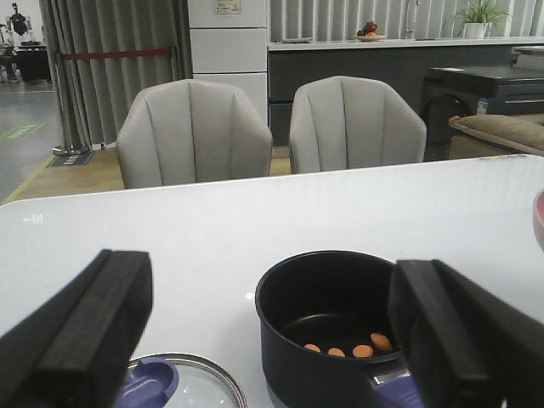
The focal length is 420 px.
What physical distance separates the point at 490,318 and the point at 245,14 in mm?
3485

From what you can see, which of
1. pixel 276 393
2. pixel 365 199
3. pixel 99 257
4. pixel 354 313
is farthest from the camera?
pixel 365 199

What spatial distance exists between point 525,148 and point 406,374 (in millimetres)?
1587

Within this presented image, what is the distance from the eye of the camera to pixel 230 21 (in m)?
3.285

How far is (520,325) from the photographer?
74 millimetres

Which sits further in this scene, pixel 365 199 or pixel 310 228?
pixel 365 199

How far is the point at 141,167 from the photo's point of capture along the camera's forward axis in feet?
4.318

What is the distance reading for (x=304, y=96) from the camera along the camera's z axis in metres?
1.442

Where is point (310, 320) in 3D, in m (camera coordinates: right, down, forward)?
(0.045, 0.161, 0.498)

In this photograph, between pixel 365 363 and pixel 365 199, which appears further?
pixel 365 199

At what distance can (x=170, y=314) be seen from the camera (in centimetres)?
52.0

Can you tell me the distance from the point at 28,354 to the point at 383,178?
95.2 cm

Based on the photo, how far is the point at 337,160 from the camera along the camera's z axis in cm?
150.8

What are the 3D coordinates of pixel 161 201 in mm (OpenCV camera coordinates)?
(-226, 34, 849)

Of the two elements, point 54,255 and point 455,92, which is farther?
point 455,92

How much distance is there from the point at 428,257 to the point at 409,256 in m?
0.029

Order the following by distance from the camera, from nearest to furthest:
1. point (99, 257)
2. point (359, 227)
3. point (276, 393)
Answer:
point (99, 257)
point (276, 393)
point (359, 227)

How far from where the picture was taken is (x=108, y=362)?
7.9cm

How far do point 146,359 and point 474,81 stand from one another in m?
2.234

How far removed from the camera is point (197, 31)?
10.797 feet

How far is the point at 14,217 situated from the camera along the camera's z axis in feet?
2.585

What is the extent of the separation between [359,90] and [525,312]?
110.7 cm

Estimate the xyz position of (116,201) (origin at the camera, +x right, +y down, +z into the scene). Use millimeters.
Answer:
(-318, 34, 850)
